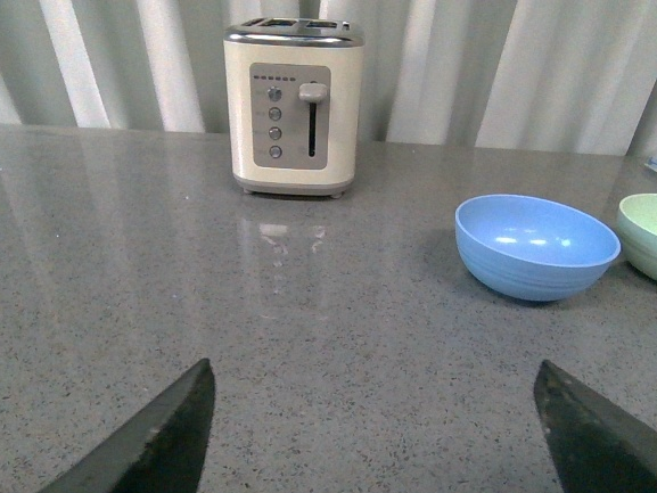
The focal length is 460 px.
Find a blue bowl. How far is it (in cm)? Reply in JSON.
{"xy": [536, 249], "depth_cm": 43.4}
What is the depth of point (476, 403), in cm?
29.0
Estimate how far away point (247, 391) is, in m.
0.292
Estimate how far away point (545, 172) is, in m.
0.706
